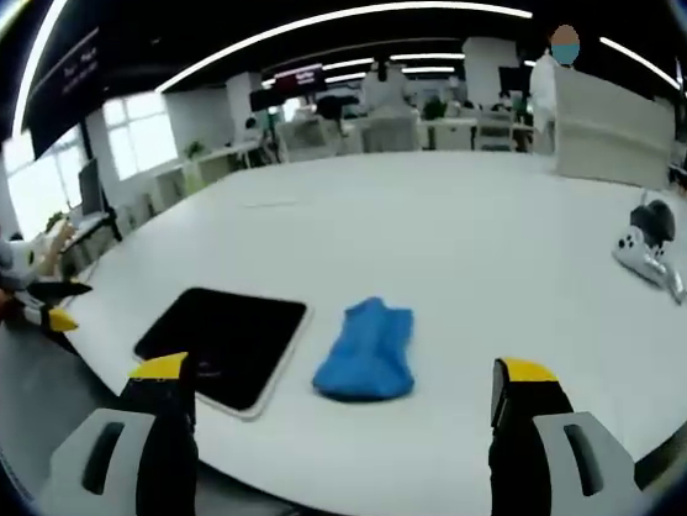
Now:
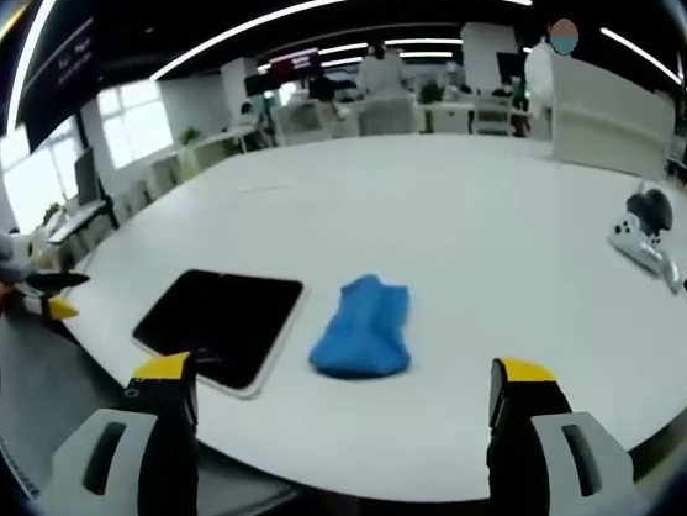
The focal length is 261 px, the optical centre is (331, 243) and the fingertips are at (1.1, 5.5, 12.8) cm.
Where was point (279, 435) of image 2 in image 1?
[281, 456]
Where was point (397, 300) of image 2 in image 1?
[402, 323]
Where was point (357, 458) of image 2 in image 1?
[359, 480]
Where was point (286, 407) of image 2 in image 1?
[289, 430]
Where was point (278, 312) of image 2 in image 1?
[281, 334]
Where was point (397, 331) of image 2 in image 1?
[401, 354]
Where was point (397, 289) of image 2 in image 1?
[402, 312]
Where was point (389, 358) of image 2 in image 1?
[392, 381]
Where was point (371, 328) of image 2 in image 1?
[375, 351]
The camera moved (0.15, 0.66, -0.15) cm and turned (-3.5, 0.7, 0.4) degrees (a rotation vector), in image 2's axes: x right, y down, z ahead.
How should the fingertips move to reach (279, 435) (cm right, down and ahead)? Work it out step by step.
In image 1: (281, 456)
Lens distortion: too large to triangulate
Depth by eye: about 16.8 cm
Right of the camera: about -4.3 cm
Down from the camera: about 15.6 cm
From the fingertips = (right, down, depth) - fingertips = (-4.3, 15.6, 16.8) - (1.1, 5.5, 12.8) = (-5.4, 10.1, 4.0) cm
Between the fingers? no
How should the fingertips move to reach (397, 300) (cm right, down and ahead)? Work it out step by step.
In image 1: (402, 323)
Lens distortion: small
Without the rotation = (402, 323) rotated by (3.5, -0.7, -0.4) degrees = (398, 305)
Parallax in y = 305 - 300 = 5 px, too small to triangulate
Depth by eye: about 25.5 cm
Right of the camera: about 6.7 cm
Down from the camera: about 5.7 cm
From the fingertips = (right, down, depth) - fingertips = (6.7, 5.7, 25.5) - (1.1, 5.5, 12.8) = (5.6, 0.2, 12.7) cm
Between the fingers? no
